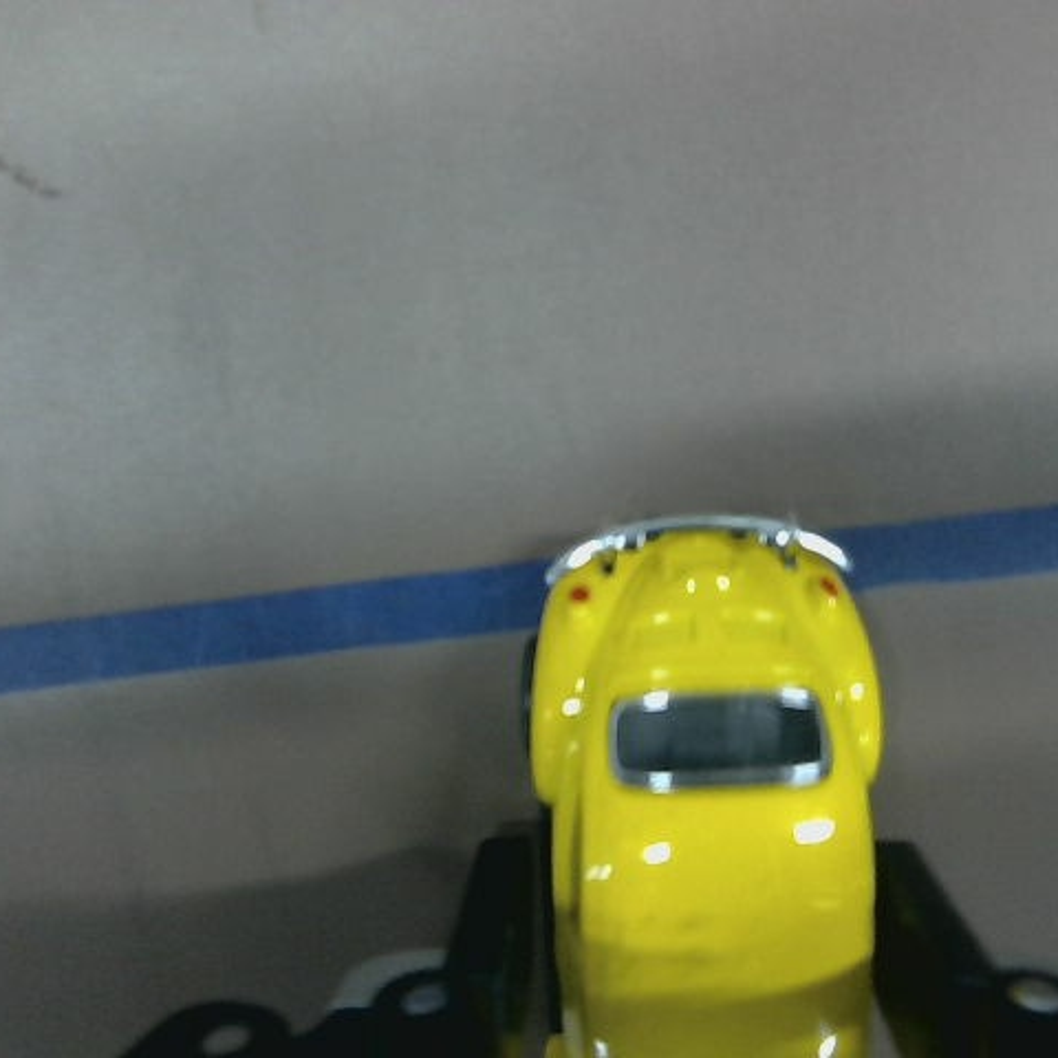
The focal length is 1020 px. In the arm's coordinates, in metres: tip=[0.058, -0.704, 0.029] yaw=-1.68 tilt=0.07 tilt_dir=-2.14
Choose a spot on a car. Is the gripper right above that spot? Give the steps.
Car: at (704, 704)
Spot straight below the gripper: (693, 898)
Error right in the image ≈ -0.001 m
Error up in the image ≈ 0.038 m
Image right, in the arm's axes = (cos(yaw), sin(yaw)) = (cos(-1.68), sin(-1.68)) = (-0.109, -0.994)
Image up, in the arm's axes = (-sin(yaw), cos(yaw)) = (0.994, -0.109)
Move = error right × image right + error up × image up = -0.001 × (-0.109, -0.994) + 0.038 × (0.994, -0.109) = (0.038, -0.003) m
Goal = tip + move = (0.058, -0.704) + (0.038, -0.003) = (0.096, -0.707) m
Distance to move = √(0.038² + (-0.003)²) = 0.038 m
Lined up (within 0.02 m)? 0.038 ≥ 0.02, so no
